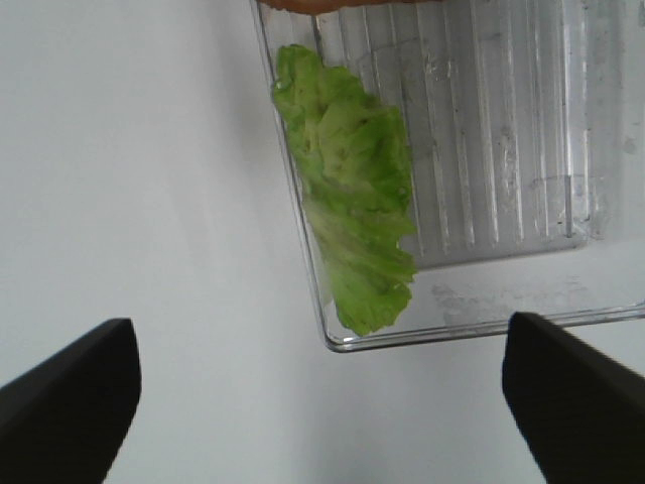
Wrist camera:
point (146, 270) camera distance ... 25.1 cm.
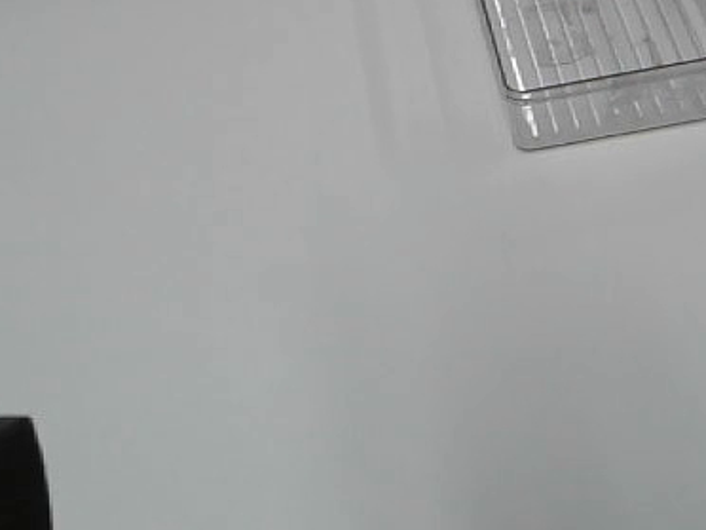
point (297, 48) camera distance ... 53.3 cm.
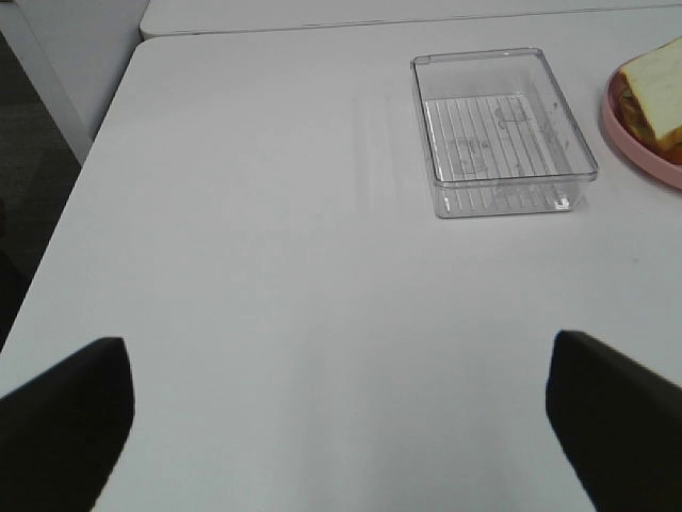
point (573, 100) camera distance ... 56.4 cm.
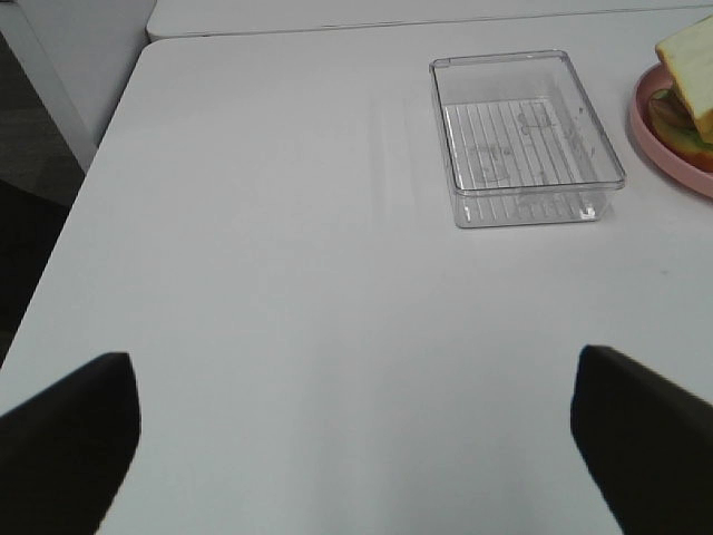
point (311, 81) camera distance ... 62.0 cm.
